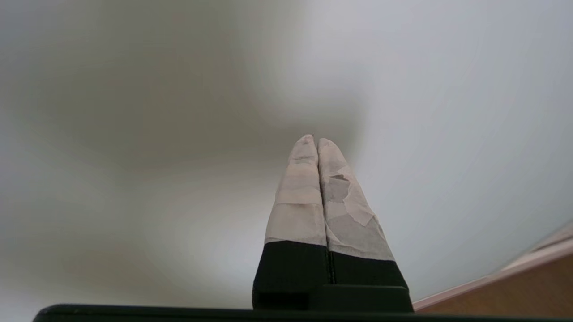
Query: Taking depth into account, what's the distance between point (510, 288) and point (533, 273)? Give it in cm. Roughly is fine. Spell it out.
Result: ten centimetres
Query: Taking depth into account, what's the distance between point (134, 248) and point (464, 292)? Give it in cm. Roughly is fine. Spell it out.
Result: ninety-six centimetres
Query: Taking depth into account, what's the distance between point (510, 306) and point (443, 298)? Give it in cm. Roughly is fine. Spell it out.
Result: twenty-one centimetres
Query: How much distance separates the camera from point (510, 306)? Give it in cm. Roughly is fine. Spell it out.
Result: eighty-five centimetres
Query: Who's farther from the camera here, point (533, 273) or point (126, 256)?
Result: point (533, 273)
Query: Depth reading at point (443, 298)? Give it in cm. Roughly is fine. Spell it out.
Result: eighty-four centimetres
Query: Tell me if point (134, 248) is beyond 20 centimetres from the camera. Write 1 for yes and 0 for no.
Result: 1
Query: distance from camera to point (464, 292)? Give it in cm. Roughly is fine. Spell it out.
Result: eighty-seven centimetres
